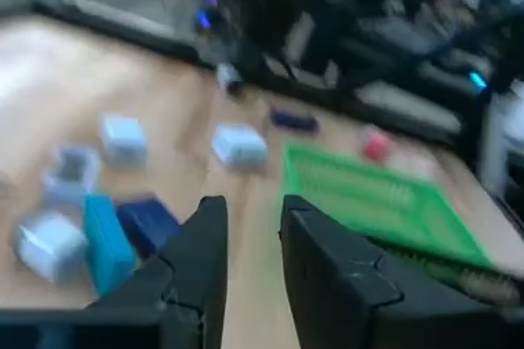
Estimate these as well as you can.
Operator: If the camera wanted to lean toward the dark blue block at 148,221, which way would it lean, right or left?
Robot: left
Operator: If this photo were printed on thin paper and viewed through the back against a light, would the white cube at 240,149 appear to the left or right of the dark blue block at 148,221?
Robot: left
